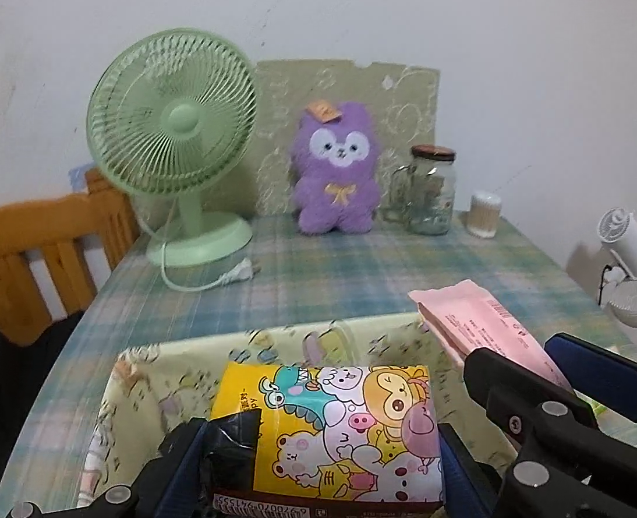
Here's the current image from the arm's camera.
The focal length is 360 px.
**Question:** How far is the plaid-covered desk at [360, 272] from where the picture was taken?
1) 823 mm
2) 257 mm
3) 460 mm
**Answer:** 3)

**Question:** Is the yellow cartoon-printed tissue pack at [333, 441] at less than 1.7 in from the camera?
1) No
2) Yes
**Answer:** 1)

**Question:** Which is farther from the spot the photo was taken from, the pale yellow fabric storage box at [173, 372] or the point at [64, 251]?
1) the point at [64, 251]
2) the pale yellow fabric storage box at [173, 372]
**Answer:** 1)

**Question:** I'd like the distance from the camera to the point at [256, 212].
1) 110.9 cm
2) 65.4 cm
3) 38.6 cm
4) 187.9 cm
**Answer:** 2)

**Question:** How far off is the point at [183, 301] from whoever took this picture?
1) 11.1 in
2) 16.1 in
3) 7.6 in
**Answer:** 2)

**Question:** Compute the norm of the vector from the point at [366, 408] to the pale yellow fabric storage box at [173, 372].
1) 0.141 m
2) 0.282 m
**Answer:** 1)

